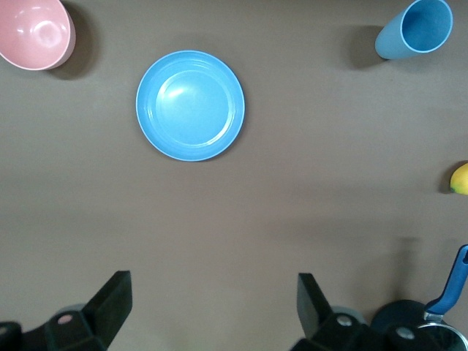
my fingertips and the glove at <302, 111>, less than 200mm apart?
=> Not in this picture.
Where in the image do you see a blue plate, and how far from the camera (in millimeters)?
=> <191, 104>, 534mm
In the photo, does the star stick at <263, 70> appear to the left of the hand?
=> No star stick in view.
